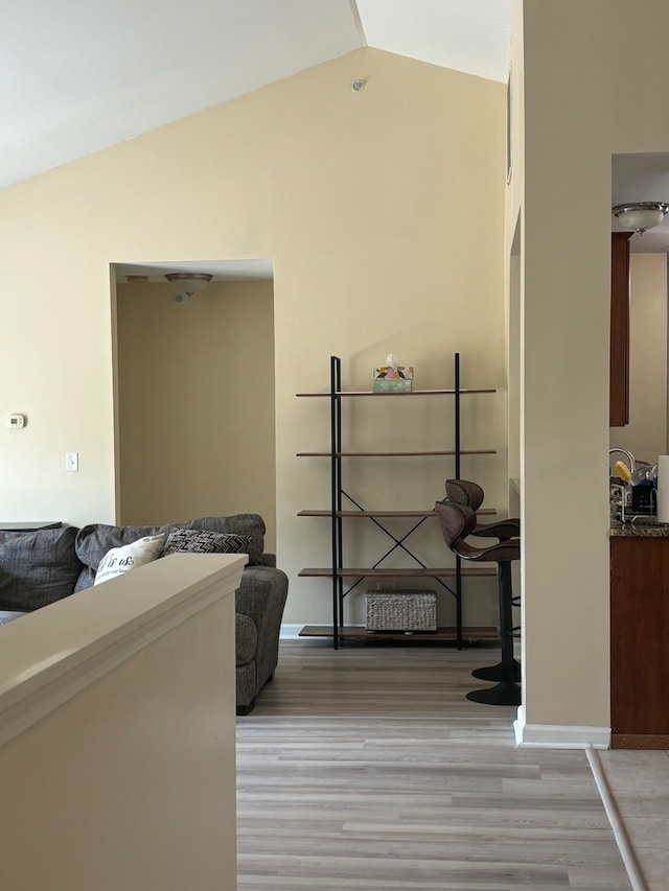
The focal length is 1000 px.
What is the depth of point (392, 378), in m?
5.969
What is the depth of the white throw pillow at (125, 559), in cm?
480.5
